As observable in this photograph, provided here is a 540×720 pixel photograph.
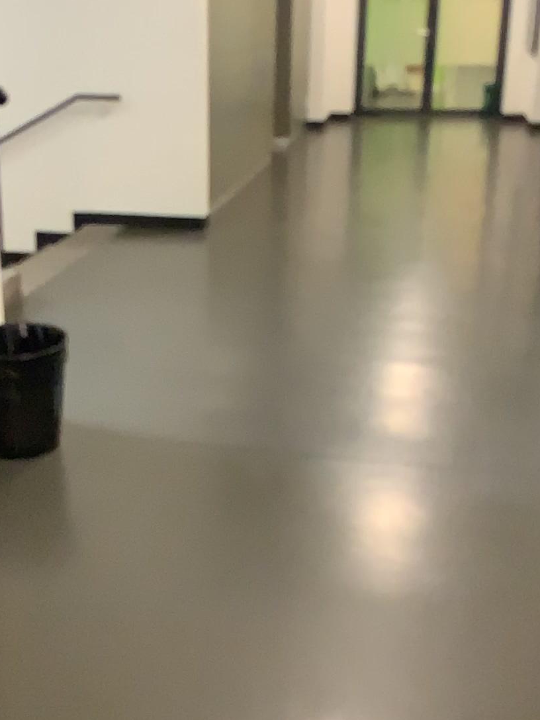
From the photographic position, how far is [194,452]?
12.0 feet

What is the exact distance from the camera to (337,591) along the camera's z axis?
283cm

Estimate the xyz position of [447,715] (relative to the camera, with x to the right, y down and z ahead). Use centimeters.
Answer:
(39, 78, 235)

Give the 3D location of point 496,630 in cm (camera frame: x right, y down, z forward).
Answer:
(57, 68, 267)

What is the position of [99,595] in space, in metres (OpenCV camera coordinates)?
(-0.45, 0.63, 2.78)

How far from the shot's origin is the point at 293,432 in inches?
151

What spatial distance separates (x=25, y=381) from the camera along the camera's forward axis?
349 cm

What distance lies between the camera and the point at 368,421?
154 inches

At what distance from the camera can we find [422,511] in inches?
129

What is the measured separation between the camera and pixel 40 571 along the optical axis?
288 centimetres

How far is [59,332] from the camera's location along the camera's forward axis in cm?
419

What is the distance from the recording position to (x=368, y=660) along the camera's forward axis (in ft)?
8.31
